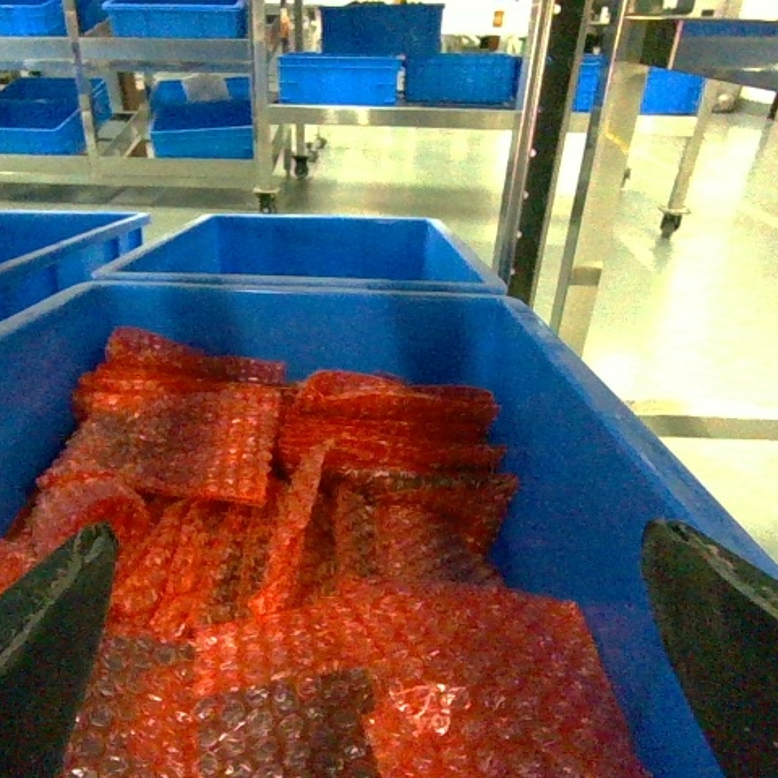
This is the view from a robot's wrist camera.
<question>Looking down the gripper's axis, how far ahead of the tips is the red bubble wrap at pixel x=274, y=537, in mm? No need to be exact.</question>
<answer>179 mm</answer>
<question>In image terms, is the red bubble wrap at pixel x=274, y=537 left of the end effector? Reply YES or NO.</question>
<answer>YES</answer>
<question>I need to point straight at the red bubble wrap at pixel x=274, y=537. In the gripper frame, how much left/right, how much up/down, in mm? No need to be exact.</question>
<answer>32 mm to the left, 158 mm down</answer>
